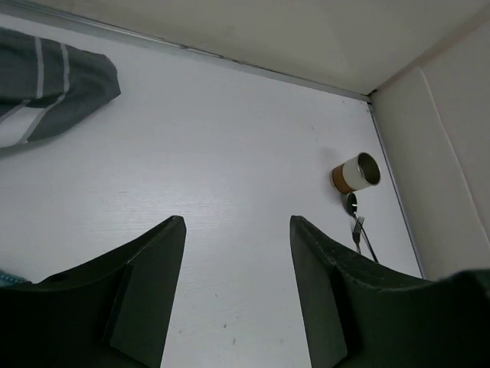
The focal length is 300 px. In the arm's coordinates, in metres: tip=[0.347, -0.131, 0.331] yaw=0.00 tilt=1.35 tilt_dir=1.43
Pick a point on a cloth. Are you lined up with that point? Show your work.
Cloth: pixel (55, 83)
Going straight down, the gripper lands at: (122, 284)
Error right in the image ≈ -0.133 m
Error up in the image ≈ 0.253 m
Image right, in the arm's axes = (cos(yaw), sin(yaw)) = (cos(0.00), sin(0.00)) = (1.000, 0.000)
Image up, in the arm's axes = (-sin(yaw), cos(yaw)) = (0.000, 1.000)
Move = error right × image right + error up × image up = -0.133 × (1.000, 0.000) + 0.253 × (0.000, 1.000) = (-0.133, 0.253) m
New position = tip + move = (0.347, -0.131) + (-0.133, 0.253) = (0.214, 0.122) m
Distance to move = √((-0.133)² + 0.253²) = 0.286 m
Lined up (within 0.02 m)? 0.286 ≥ 0.02, so no
